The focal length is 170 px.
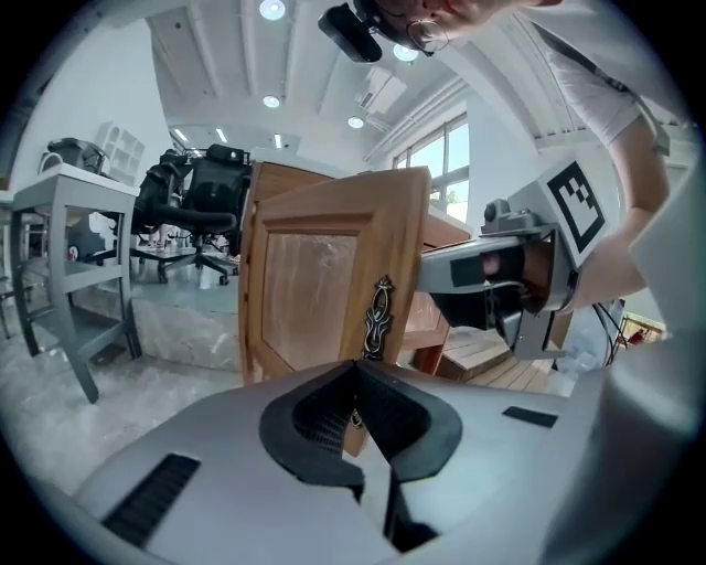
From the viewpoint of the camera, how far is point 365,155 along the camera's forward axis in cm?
646.2

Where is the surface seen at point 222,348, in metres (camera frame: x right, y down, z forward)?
(-0.584, 0.306, 0.612)

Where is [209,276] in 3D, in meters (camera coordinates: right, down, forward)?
(-1.083, -0.030, 1.041)

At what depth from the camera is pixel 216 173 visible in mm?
1079

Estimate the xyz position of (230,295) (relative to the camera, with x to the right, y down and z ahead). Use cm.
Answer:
(-69.0, 8.4, 82.2)

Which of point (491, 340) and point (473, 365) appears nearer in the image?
point (473, 365)

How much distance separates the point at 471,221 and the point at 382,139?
16.363ft

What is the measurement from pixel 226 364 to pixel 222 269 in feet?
2.121

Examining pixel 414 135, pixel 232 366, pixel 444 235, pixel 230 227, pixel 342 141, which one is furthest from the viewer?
pixel 342 141

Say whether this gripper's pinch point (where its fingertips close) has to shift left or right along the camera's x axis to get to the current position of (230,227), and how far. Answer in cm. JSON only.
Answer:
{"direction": "left", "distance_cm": 81.5}

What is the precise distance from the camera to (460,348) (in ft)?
3.037

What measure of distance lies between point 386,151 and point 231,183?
6.744 metres

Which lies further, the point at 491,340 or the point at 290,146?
the point at 290,146

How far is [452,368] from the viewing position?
76.3 centimetres

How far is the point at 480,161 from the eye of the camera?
2364mm

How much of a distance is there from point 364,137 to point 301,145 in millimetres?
2854

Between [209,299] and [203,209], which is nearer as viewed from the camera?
[209,299]

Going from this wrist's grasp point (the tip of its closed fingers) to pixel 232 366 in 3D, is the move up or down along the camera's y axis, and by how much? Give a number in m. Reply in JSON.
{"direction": "down", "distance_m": 0.357}

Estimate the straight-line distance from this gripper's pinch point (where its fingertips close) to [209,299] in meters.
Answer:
0.923

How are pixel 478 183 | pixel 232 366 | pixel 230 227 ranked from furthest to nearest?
1. pixel 478 183
2. pixel 230 227
3. pixel 232 366

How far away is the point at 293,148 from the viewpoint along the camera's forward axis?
622.3 centimetres

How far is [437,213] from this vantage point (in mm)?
401

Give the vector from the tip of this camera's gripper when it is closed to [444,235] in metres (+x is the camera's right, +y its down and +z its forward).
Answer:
(0.247, -0.178, 0.311)

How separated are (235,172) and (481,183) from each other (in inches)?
149.17

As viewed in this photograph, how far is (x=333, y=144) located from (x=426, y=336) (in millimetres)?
8149

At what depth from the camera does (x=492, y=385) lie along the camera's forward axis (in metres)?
0.687

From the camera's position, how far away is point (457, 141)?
314.2 centimetres
